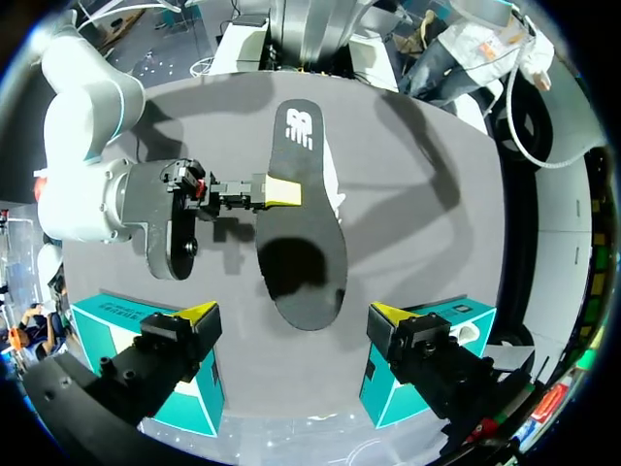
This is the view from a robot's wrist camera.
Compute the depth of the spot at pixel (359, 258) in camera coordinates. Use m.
0.444 meters

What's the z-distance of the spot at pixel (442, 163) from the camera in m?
0.477 meters

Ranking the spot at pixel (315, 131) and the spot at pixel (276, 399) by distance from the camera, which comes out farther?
The spot at pixel (276, 399)

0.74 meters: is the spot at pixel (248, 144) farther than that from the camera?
No

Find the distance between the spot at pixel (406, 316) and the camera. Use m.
0.082 meters

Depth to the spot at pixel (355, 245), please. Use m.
0.443 meters

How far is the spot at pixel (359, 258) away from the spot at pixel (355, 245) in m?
0.032 meters

